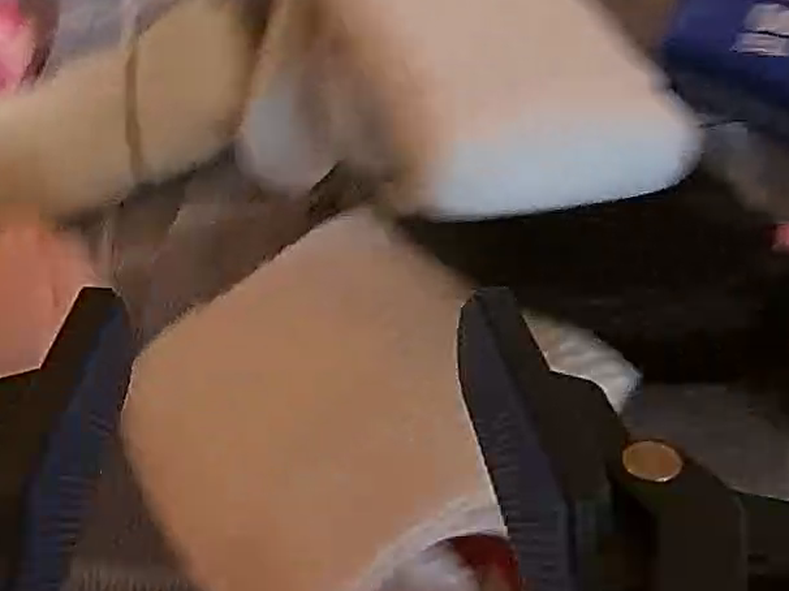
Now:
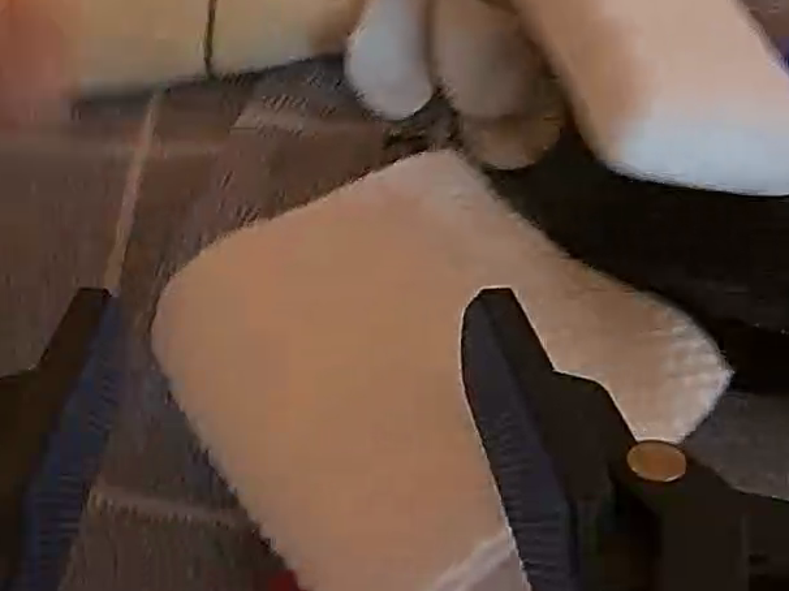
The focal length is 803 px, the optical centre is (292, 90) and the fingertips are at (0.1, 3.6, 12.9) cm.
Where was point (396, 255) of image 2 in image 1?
[321, 316]
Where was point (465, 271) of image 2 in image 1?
[384, 320]
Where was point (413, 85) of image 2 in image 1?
[307, 158]
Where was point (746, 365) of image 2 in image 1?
[658, 365]
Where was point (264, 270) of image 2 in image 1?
[209, 348]
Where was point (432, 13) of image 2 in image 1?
[317, 85]
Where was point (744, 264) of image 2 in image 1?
[636, 267]
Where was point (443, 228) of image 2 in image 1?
[361, 283]
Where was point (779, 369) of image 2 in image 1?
[702, 361]
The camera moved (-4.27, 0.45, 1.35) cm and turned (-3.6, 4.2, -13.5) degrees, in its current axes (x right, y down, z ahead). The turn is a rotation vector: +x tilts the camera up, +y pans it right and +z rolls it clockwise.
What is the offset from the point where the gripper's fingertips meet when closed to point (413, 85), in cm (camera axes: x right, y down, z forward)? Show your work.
Same point in image 1: (307, 158)
Lens distortion: small
Without the rotation = (307, 158) rotated by (3.6, -4.2, 13.5) degrees = (238, 103)
Disparity in x = 238 − 413 = -175 px
Pixels from centre = 238 − 292 = -54 px
Depth = (focal length × move right − pixels from centre × move ahead) / disparity = (803 × (-4.27) − (-54) × 1.35) / (-175) = (-3428.81 − (-72.9)) / (-175) = -3355.91 / (-175) = 19.2 cm
Right of the camera = (x − centre x) × depth / focal length = (413 − 292) × 19.2 / 803 = 2.9 cm
Down from the camera = (y − centre y) × depth / focal length = (85 − 90) × 19.2 / 803 = -0.1 cm
From the fingertips = (right, down, depth) − fingertips = (2.9, -0.1, 19.2) − (0.1, 3.6, 12.9) = (2.8, -3.7, 6.3) cm
Between the fingers? no
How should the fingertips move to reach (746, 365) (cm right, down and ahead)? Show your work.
Same point in image 1: (658, 365)
Lens distortion: too large to triangulate
Depth ≈ 14.1 cm
Right of the camera ≈ 9.5 cm
Down from the camera ≈ 5.7 cm
From the fingertips = (right, down, depth) − fingertips = (9.5, 5.7, 14.1) − (0.1, 3.6, 12.9) = (9.4, 2.1, 1.2) cm
Between the fingers? no
